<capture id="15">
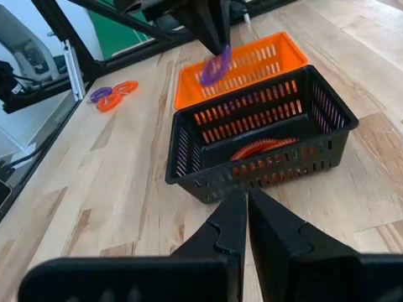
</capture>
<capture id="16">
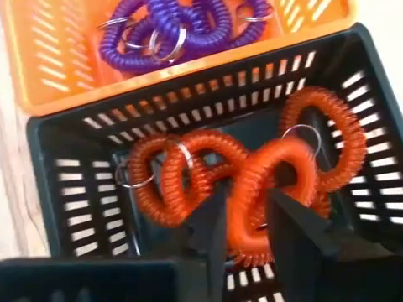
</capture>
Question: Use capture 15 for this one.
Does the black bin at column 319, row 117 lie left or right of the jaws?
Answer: I'd say right.

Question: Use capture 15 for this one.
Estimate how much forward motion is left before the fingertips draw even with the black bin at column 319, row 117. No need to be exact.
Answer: About 169 mm along the axis.

